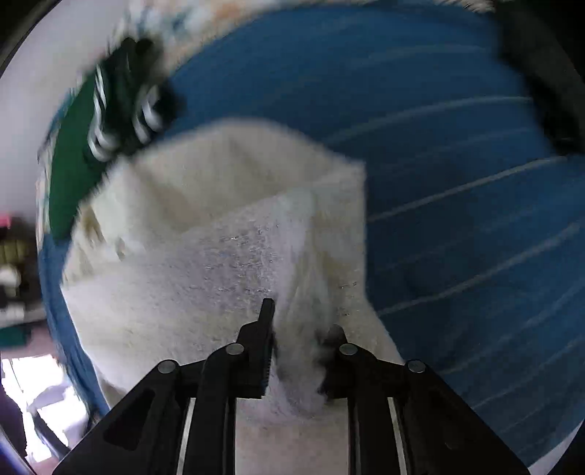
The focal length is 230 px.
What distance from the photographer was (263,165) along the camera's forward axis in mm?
157

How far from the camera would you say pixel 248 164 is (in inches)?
6.19

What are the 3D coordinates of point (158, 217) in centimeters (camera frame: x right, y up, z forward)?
(-10.9, 2.5, 16.2)

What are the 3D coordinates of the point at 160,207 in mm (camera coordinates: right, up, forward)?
(-107, 33, 162)

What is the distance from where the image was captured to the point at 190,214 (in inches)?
6.30

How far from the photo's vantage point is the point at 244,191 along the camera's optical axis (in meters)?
0.156

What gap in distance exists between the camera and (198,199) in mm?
160

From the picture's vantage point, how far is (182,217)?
0.527ft

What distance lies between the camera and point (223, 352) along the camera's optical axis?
0.076 m

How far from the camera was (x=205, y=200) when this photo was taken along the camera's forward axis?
15.9 cm

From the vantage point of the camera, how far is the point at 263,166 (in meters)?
0.157
